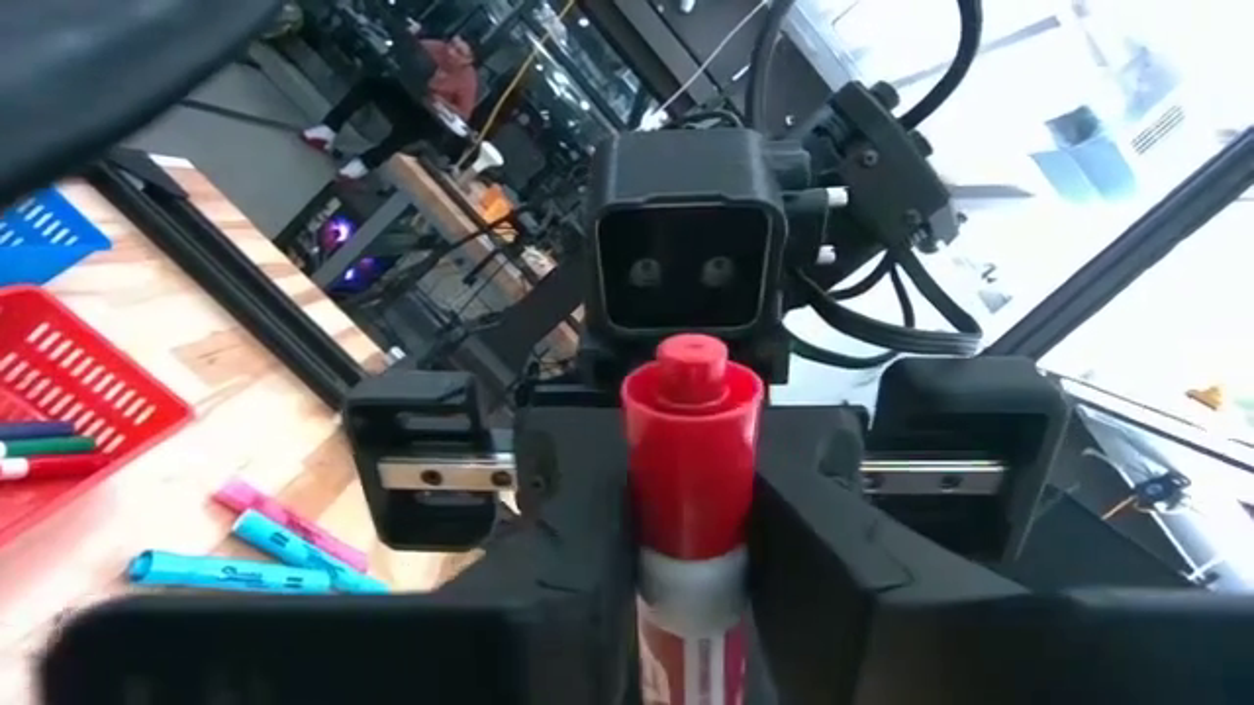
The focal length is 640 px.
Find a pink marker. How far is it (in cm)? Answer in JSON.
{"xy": [241, 498], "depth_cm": 43.0}
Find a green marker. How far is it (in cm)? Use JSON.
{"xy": [75, 443], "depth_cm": 35.9}
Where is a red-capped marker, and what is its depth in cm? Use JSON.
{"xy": [694, 392], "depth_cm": 7.9}
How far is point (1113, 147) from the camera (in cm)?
238.8
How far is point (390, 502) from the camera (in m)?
0.19
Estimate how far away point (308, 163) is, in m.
3.77
